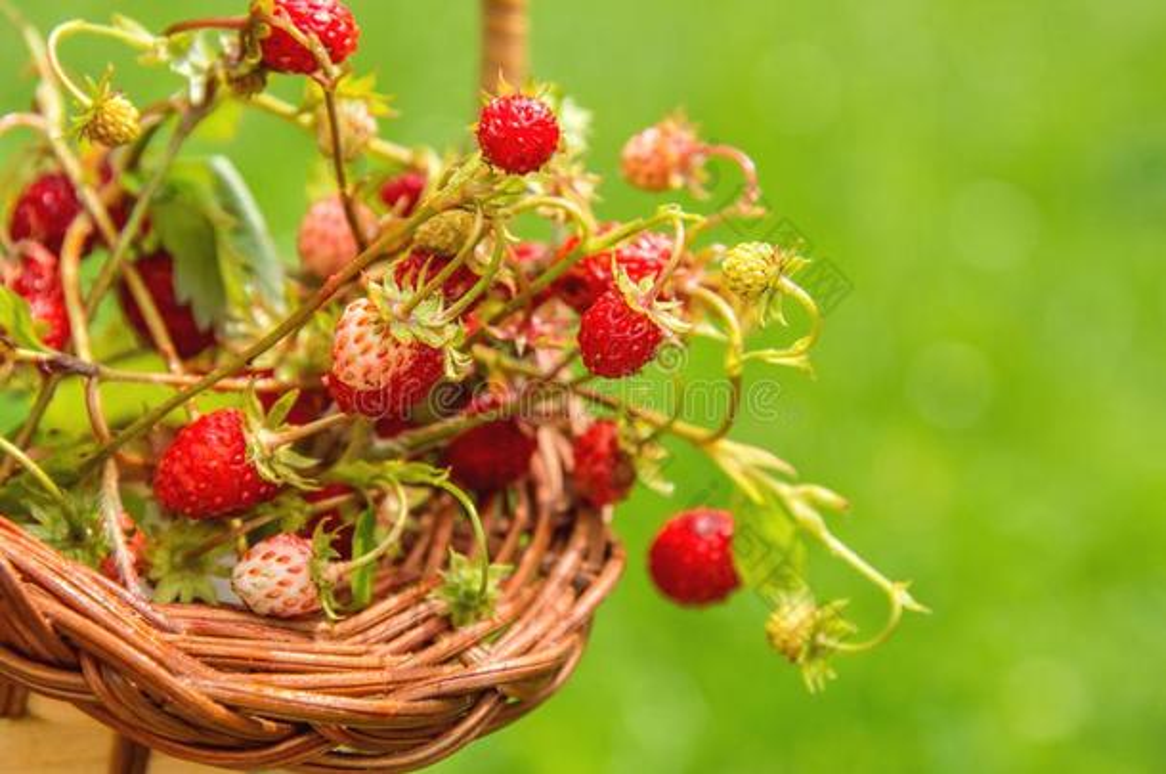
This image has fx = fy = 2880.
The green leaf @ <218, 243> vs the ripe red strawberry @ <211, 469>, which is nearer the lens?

The ripe red strawberry

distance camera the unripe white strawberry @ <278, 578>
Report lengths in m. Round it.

~0.34 m

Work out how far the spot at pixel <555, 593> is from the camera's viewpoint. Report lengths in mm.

~370 mm

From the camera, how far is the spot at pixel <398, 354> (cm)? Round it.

~33 cm

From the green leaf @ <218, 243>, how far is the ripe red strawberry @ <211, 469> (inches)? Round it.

~3 in

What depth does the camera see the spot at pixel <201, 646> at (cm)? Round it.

~33 cm

